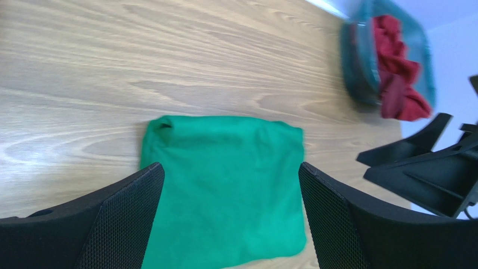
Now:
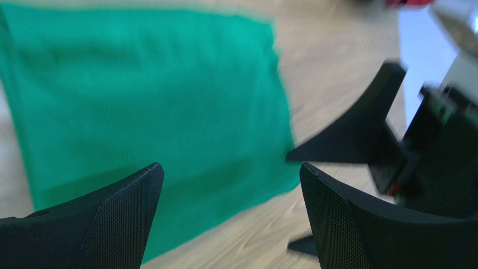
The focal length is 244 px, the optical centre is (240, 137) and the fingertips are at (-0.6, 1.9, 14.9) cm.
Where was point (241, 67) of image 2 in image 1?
[278, 153]
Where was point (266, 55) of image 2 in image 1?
[296, 146]
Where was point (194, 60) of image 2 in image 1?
[254, 146]
